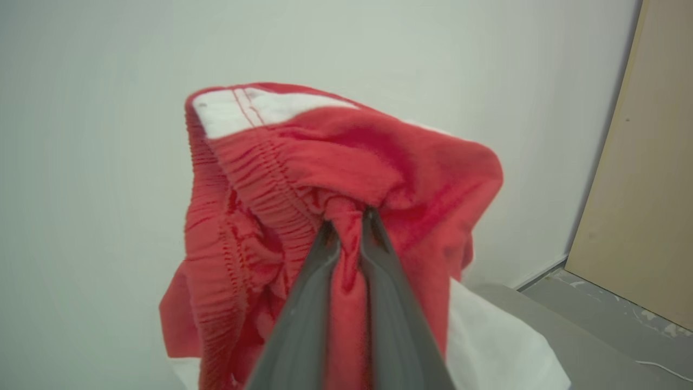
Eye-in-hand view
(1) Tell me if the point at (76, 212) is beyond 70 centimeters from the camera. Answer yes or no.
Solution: No.
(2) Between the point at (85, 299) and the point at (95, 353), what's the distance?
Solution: About 10.3 centimeters.
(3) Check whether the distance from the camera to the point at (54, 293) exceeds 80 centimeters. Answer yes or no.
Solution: No.
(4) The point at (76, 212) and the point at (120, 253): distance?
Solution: About 8.2 centimeters.
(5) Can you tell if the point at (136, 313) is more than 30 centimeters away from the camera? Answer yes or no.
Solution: Yes.
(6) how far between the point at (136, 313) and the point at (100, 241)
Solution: About 13.9 centimeters.
